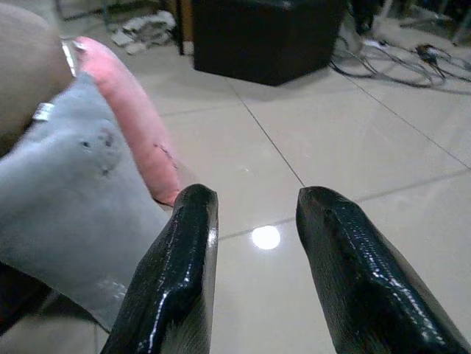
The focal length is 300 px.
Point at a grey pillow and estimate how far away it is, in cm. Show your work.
Location: (81, 217)
Endpoints: (34, 276), (123, 137)
Span in the image = √((123 - 34)² + (276 - 137)²) = 165 px
Actual span ≈ 21.2 cm
Distance from the camera = focal length · actual span / span in the image = 300 · 21.2 / 165 = 38.5 cm
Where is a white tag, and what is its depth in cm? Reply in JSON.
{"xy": [45, 108], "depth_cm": 37.7}
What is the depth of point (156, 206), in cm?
52.3
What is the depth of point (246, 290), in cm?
59.4
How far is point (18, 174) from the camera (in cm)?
30.8
